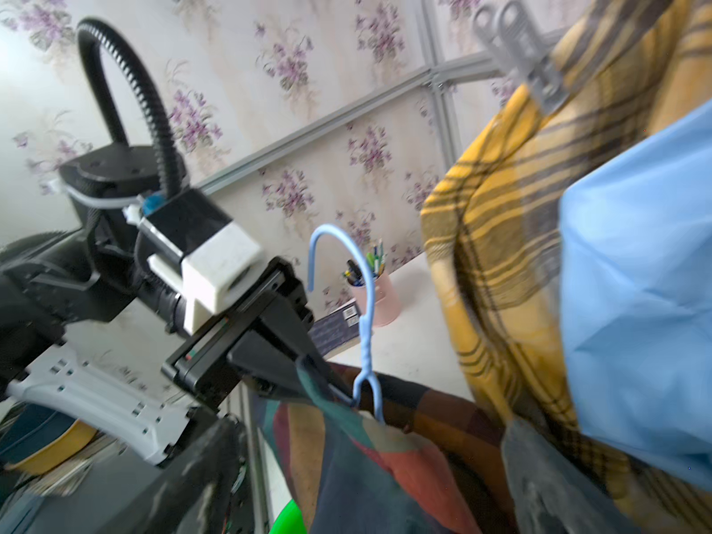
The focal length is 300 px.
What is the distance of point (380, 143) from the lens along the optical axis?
752 millimetres

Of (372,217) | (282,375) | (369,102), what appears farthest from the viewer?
(372,217)

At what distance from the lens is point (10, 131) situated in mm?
506

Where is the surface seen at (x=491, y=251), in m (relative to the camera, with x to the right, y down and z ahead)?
(0.081, -0.009, 0.176)

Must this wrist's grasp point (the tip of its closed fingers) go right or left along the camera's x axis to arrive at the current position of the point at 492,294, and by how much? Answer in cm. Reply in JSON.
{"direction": "right", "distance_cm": 8.4}

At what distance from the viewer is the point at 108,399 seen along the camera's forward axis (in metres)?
0.41

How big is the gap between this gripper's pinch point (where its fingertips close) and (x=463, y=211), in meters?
0.12

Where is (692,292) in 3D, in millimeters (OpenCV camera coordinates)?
(147, 10, 125)

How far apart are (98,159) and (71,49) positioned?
0.49 meters

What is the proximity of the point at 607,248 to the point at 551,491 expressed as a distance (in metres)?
0.12

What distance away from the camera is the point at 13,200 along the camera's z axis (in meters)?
0.53

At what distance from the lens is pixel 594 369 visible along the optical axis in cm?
17.1

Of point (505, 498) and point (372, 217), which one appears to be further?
point (372, 217)

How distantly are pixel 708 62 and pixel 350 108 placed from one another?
24.62 inches

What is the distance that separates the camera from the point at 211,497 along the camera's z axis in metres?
0.08

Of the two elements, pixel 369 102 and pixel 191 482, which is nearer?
pixel 191 482

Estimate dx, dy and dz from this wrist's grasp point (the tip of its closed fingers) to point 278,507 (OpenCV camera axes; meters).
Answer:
(-0.122, 0.294, 0.370)

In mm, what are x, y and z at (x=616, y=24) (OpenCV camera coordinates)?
(113, -98, 124)

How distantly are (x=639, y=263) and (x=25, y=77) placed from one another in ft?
2.60

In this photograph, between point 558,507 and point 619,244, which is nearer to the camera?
point 558,507

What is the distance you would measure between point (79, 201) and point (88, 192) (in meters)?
0.02

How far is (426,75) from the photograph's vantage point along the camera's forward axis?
2.320ft

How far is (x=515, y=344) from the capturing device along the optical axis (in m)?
0.21

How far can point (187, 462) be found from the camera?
0.247 feet

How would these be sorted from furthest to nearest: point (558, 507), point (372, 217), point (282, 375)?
point (372, 217), point (282, 375), point (558, 507)

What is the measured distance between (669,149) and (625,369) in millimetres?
107

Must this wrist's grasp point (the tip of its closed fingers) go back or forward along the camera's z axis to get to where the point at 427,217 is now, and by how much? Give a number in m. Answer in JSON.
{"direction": "forward", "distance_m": 0.075}
